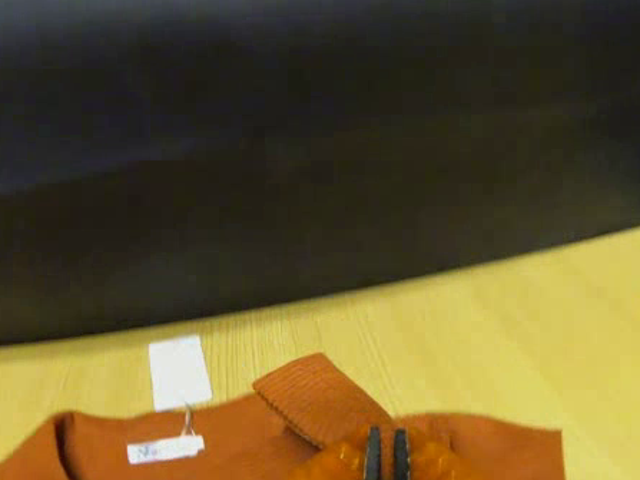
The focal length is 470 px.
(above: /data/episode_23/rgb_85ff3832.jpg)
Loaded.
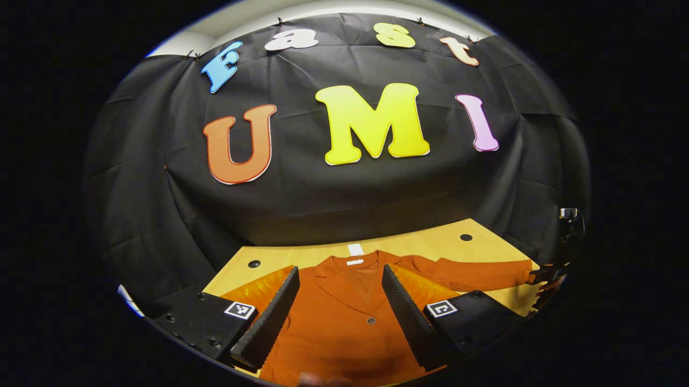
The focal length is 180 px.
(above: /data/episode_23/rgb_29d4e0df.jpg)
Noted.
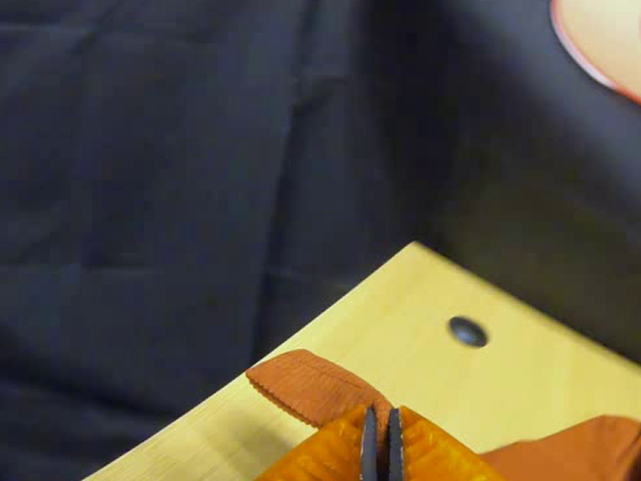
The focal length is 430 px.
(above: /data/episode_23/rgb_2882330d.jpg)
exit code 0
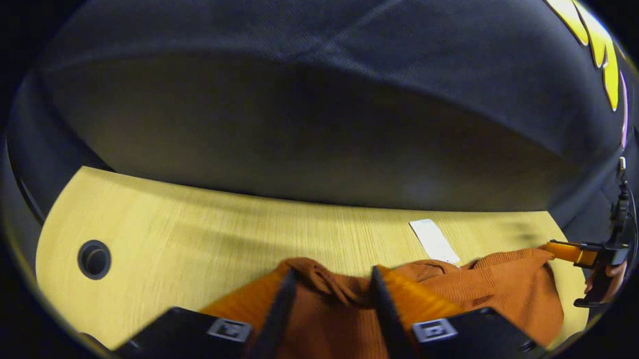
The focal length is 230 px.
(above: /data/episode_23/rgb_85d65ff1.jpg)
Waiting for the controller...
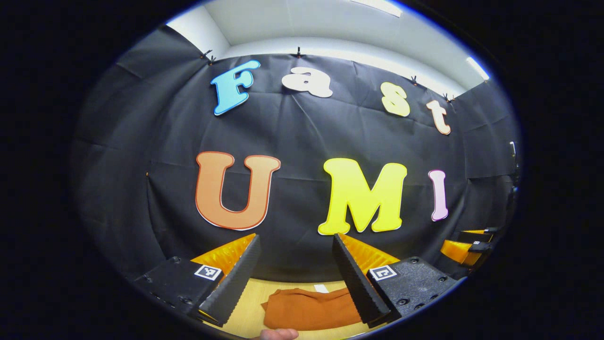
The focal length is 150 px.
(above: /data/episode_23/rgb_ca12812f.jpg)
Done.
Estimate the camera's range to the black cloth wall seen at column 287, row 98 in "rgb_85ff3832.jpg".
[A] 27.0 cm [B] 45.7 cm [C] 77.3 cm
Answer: [A]
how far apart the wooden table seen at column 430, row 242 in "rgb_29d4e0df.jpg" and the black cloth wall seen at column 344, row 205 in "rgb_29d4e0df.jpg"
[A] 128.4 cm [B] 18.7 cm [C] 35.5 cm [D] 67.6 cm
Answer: [C]
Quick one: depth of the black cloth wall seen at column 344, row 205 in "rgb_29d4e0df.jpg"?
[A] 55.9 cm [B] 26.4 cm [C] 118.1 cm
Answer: [A]
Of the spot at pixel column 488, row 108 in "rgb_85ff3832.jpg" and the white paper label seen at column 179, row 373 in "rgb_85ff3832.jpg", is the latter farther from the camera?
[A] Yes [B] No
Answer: [A]
